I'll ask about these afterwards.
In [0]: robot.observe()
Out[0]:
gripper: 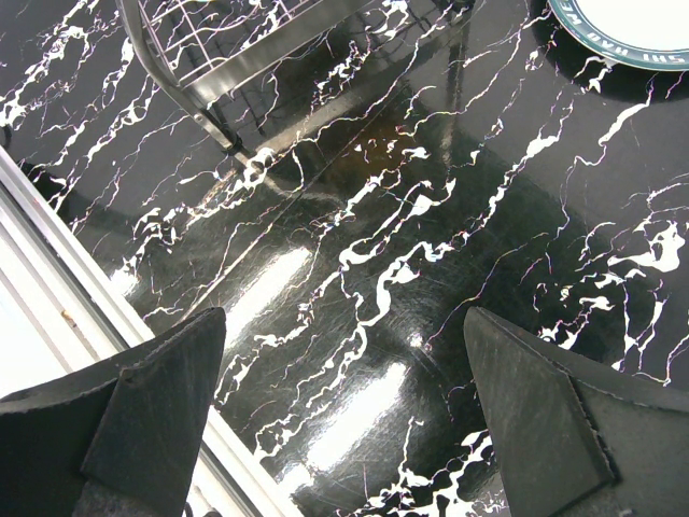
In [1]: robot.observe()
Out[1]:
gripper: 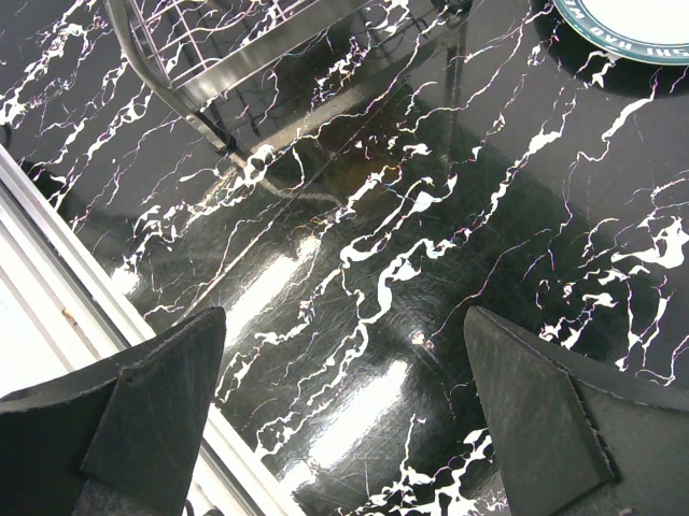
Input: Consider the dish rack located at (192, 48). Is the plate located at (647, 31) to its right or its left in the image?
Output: right
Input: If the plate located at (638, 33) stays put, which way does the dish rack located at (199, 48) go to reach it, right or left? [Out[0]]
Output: right
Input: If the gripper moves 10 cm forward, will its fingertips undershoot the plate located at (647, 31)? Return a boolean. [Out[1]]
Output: true
